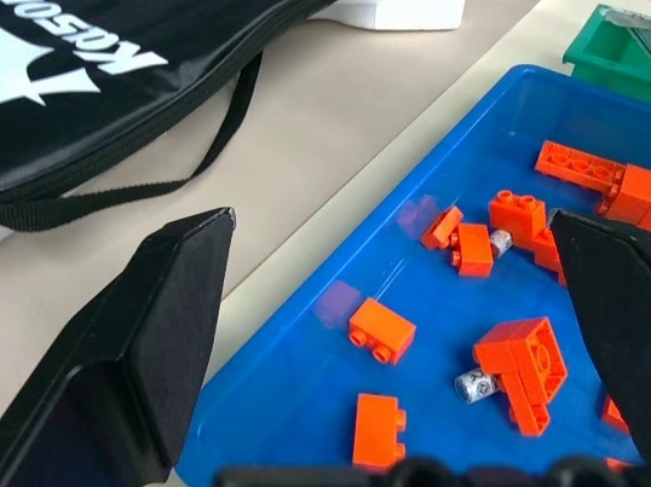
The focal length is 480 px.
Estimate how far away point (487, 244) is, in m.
0.278
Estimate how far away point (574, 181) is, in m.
0.331
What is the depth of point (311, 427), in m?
0.214
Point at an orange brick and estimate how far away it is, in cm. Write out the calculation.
Position in the image: (376, 329)
Endpoints: (353, 314), (406, 349)
Apparent span = √((406 − 353)² + (349 − 314)²) = 64 px
True span ≈ 3.1 cm
Depth = focal length × true span / apparent span = 480 × 3.1 / 64 = 23.2 cm
